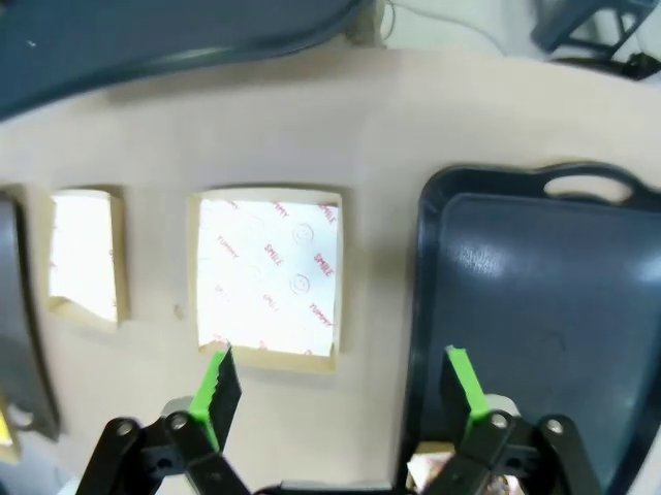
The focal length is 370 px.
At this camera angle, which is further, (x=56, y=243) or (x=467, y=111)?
(x=56, y=243)

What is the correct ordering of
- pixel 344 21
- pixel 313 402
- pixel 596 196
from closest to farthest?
pixel 344 21
pixel 596 196
pixel 313 402

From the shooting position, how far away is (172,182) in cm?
32.3

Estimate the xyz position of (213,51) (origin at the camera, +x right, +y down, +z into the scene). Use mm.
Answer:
(-59, -100, 157)

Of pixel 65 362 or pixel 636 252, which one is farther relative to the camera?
pixel 65 362

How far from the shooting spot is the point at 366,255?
303 mm

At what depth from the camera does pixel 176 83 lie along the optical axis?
1.012 ft

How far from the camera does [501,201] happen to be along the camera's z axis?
0.275 m

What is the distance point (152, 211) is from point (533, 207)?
1.121ft

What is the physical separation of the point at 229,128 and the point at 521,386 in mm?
345

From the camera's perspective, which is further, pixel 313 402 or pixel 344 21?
pixel 313 402

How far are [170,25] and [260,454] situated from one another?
1.275ft

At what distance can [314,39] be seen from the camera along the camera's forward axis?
15.0cm

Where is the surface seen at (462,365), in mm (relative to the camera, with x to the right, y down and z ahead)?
(42, 37, 117)

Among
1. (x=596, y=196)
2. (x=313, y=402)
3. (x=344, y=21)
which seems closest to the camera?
(x=344, y=21)

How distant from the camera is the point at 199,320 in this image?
0.339 m

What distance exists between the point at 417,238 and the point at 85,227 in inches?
13.52

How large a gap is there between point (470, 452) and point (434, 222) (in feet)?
0.719

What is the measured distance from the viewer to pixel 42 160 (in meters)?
0.354

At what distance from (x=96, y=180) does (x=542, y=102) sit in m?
0.437

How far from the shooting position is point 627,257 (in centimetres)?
26.0

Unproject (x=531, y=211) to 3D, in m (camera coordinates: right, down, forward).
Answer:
(0.157, -0.035, 0.271)

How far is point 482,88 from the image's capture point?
0.265m
